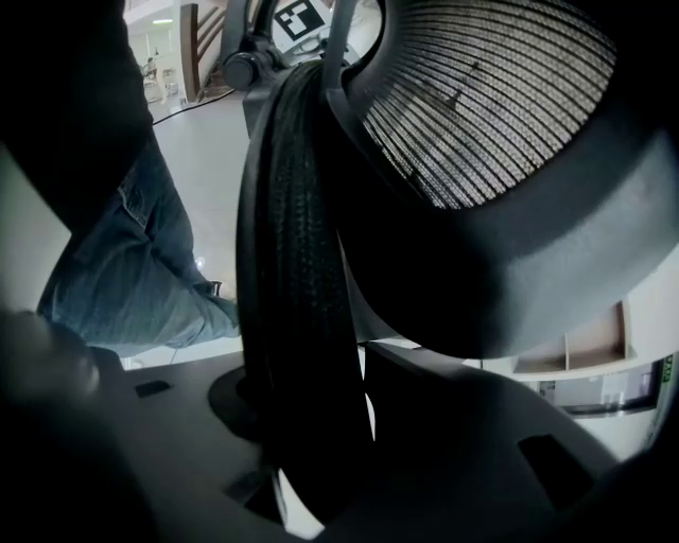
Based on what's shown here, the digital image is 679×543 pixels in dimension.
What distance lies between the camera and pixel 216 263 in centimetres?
92.4

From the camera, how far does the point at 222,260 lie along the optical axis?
3.045ft

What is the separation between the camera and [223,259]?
0.929 meters
